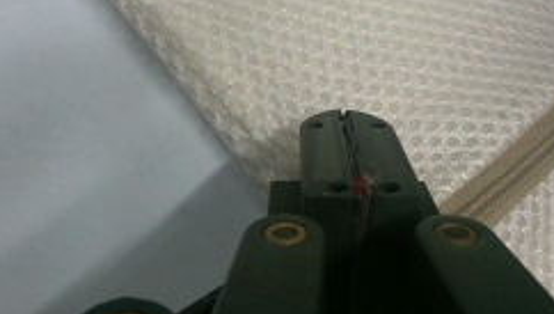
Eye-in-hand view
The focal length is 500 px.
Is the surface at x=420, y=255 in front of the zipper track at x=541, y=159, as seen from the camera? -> Yes.
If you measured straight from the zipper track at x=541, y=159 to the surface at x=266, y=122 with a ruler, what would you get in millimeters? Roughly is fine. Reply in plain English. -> The estimated distance from the surface at x=266, y=122 to the zipper track at x=541, y=159 is 71mm.
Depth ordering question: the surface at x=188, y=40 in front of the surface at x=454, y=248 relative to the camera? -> No.
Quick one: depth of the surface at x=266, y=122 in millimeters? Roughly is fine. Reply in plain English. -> The camera sees the surface at x=266, y=122 at a depth of 111mm.
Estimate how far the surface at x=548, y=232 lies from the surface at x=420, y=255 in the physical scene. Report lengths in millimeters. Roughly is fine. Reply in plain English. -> The actual distance between the surface at x=420, y=255 and the surface at x=548, y=232 is close to 70mm.
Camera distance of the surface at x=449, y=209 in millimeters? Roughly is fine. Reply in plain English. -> The depth of the surface at x=449, y=209 is 105mm.
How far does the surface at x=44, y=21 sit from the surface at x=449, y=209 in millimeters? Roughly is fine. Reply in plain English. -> The estimated distance from the surface at x=44, y=21 to the surface at x=449, y=209 is 97mm.
